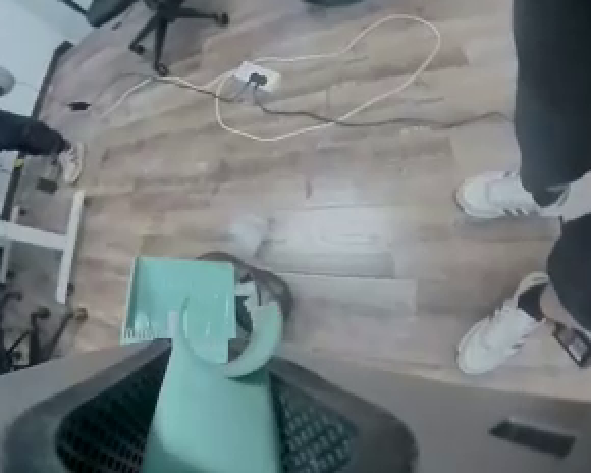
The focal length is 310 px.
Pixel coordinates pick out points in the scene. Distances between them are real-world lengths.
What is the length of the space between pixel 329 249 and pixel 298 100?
0.531 metres

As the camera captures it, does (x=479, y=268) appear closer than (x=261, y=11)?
Yes

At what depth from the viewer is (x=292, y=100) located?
1.047 meters

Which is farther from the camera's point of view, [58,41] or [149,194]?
[58,41]

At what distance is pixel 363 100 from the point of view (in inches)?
37.87

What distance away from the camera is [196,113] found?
119.1 cm

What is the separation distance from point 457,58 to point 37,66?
118.44 inches

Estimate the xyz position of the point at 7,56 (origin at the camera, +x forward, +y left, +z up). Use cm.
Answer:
(148.5, 224.8, 145.6)

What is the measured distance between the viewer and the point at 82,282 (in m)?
1.251

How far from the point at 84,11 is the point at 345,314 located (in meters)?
1.724

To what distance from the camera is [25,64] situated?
5.450 ft

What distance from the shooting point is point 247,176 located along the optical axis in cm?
104.4

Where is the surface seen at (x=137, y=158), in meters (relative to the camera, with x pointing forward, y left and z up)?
(1.272, 0.727, 0.365)

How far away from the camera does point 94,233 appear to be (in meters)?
1.284

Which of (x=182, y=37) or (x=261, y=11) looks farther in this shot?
(x=182, y=37)

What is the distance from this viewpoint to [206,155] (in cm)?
112.2

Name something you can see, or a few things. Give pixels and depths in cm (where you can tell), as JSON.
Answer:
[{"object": "pan", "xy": [172, 294]}, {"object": "can", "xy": [274, 282], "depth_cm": 87.8}]

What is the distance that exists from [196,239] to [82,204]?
0.791 meters
